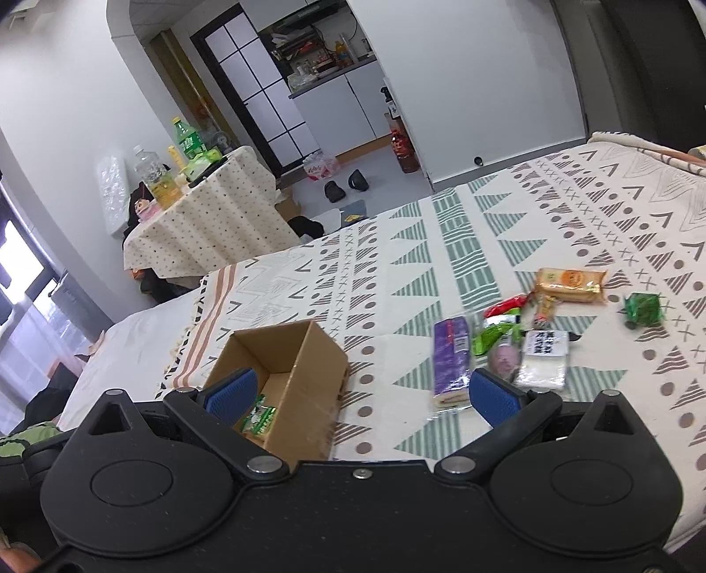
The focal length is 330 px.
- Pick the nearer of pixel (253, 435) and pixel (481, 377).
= pixel (481, 377)
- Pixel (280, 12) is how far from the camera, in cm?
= 193.2
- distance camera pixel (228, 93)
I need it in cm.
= 270.4
